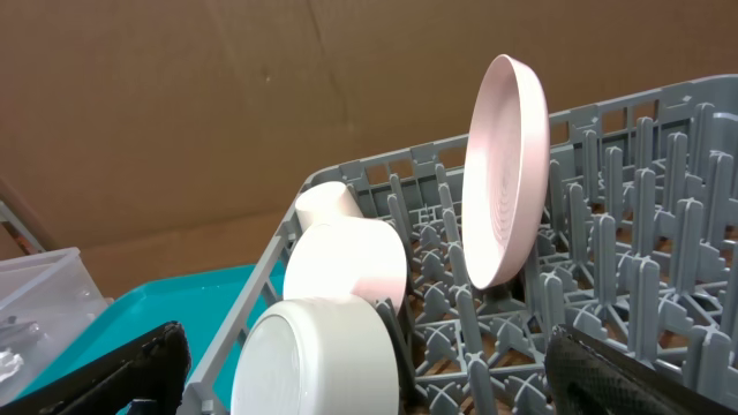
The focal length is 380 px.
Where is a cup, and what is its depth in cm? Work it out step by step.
Pixel: (326, 202)
Edges: (297, 211), (353, 197)
Size in pixels = √((353 - 297)² + (211 - 197)²) = 58 px
True size ≈ 5.7 cm
Depth = focal length · true size / size in pixels = 380 · 5.7 / 58 = 37.3 cm
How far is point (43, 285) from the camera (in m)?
0.43
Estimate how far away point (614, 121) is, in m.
0.44
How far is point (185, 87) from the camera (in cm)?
61.1
